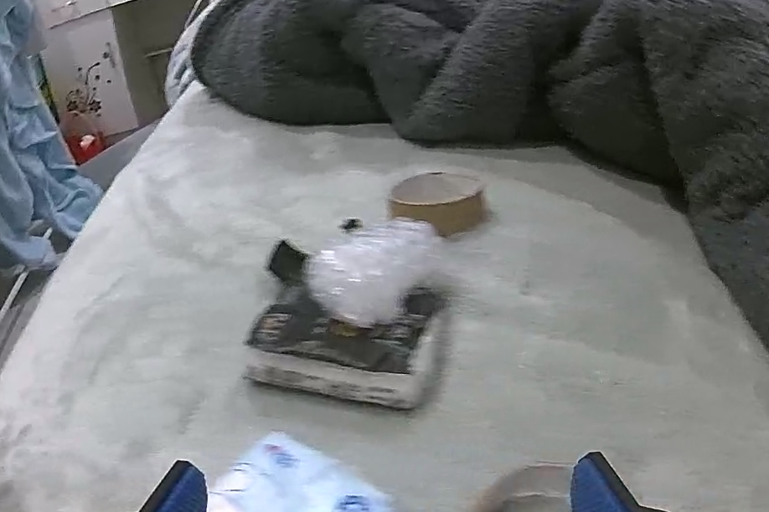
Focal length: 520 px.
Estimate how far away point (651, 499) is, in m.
0.156
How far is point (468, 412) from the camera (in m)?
0.193
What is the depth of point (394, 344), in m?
0.196
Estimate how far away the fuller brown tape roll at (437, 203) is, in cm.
29.6
